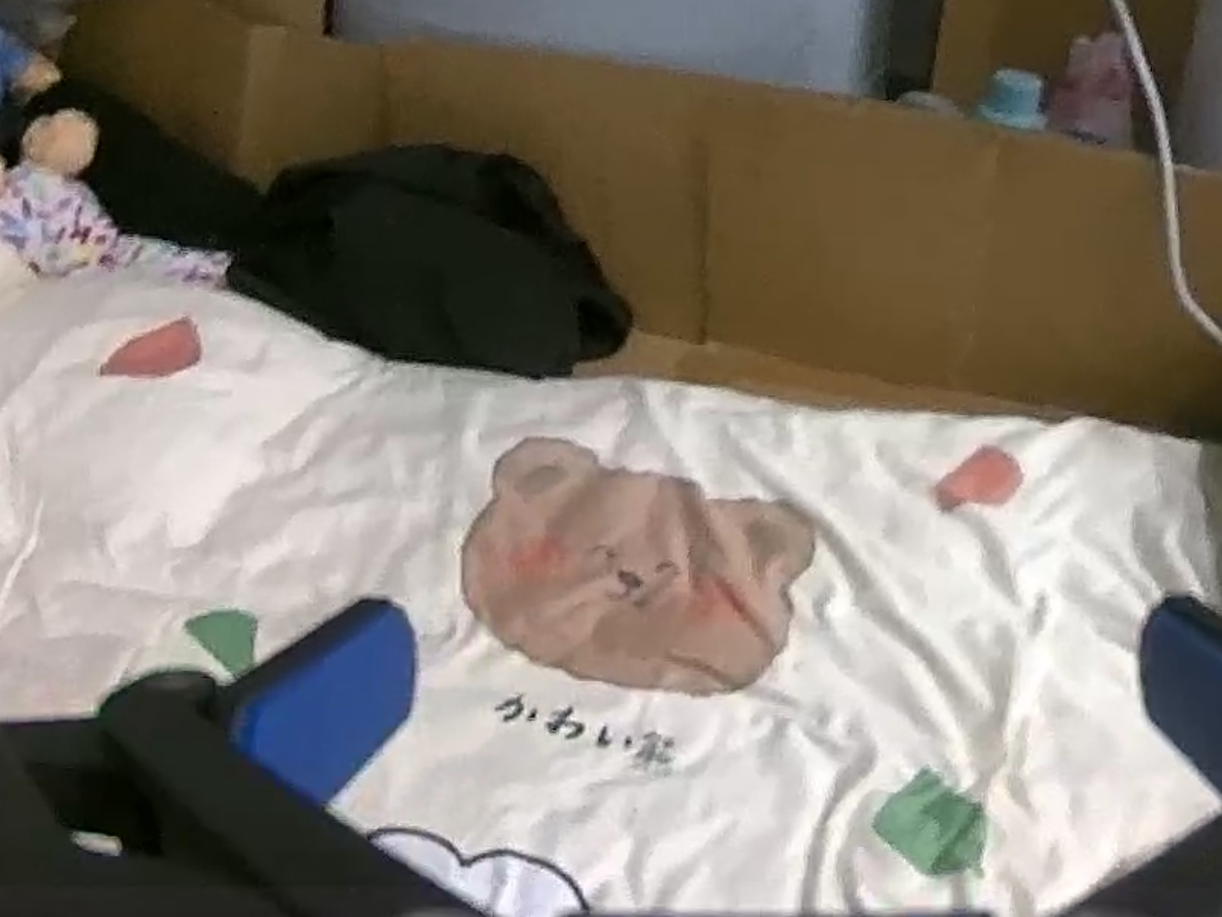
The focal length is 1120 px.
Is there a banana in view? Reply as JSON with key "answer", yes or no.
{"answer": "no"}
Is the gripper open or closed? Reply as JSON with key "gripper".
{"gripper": "open"}
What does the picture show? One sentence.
A gripper with blue pads is over a wrinkled white cloth printed with a brown bear face, with a crumpled black cloth item, cardboard and some toys behind it.
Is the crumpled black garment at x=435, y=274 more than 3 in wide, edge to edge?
Yes.
